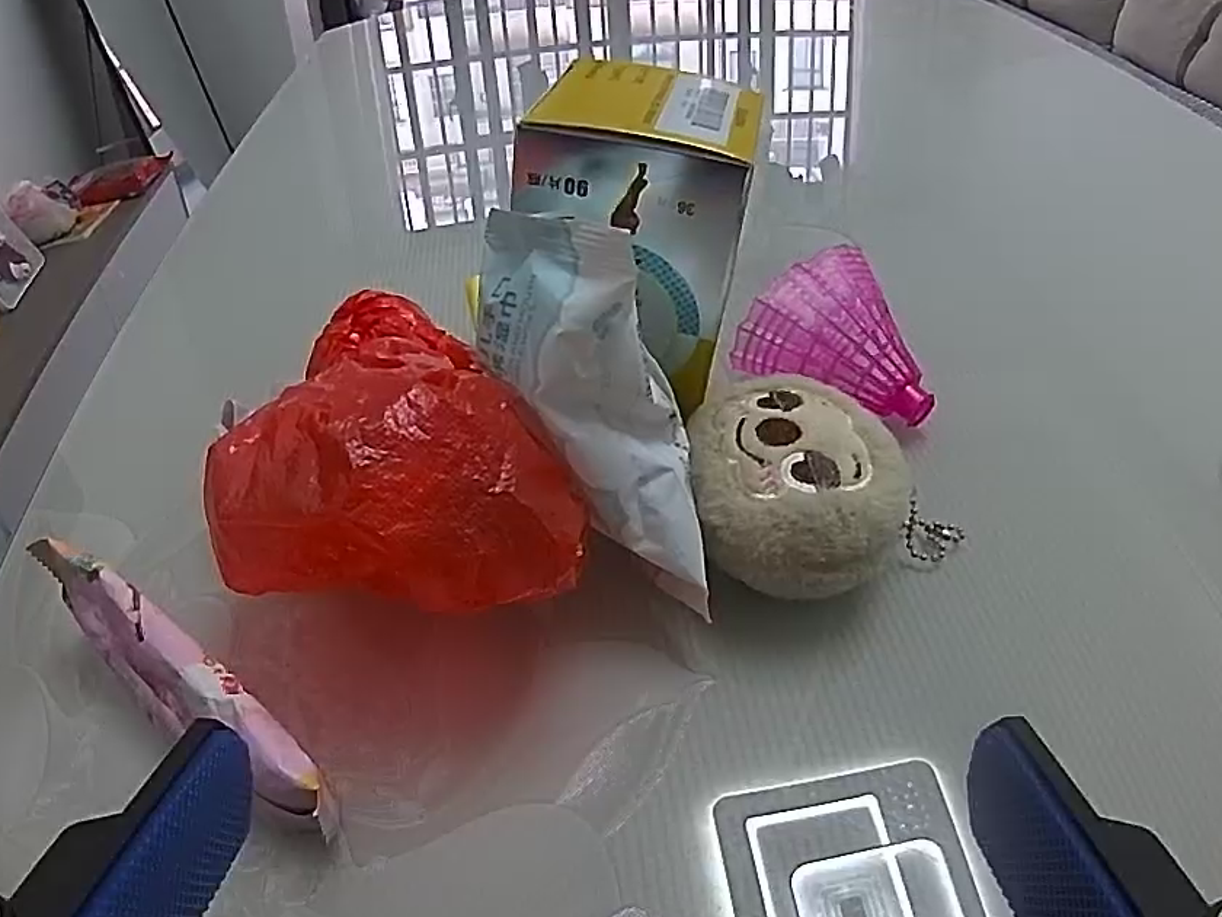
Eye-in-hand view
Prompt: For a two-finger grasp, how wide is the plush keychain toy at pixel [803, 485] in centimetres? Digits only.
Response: 6.1

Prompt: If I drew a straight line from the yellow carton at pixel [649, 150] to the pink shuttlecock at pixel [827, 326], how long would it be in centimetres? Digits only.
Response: 11.5

